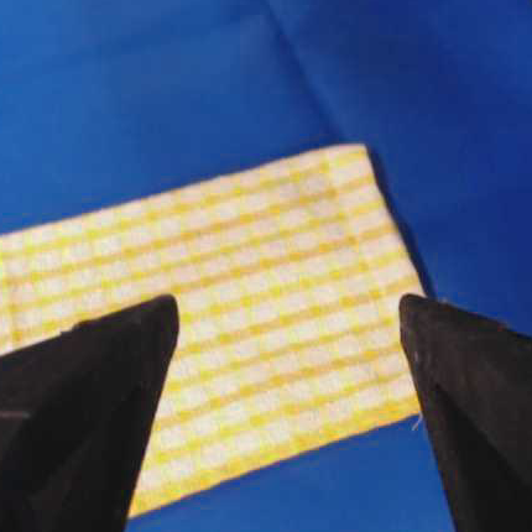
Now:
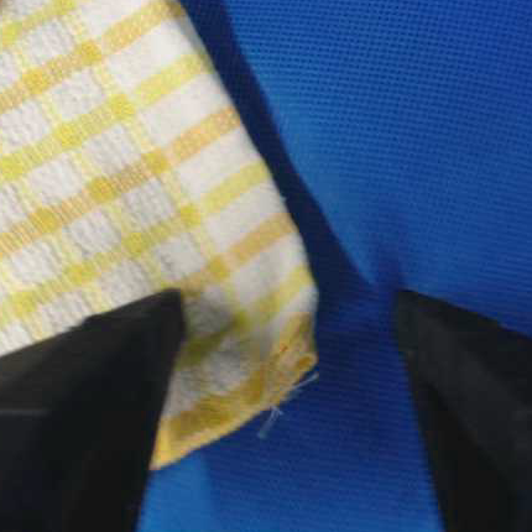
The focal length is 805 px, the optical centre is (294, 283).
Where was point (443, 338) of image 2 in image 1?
on the gripper
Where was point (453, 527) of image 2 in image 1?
on the gripper
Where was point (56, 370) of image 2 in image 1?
on the gripper
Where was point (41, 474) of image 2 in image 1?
on the gripper
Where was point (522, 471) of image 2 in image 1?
on the gripper
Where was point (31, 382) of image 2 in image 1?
on the gripper
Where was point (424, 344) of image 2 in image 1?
on the gripper
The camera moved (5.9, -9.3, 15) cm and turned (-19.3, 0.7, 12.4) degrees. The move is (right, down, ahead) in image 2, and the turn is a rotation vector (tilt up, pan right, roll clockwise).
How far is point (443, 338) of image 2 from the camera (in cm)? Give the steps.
Same point in image 1: it moves with the camera, so can't triangulate
Depth by eye ≈ 12.7 cm
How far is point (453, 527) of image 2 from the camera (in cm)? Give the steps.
Same point in image 1: it moves with the camera, so can't triangulate
Depth by eye ≈ 12.5 cm
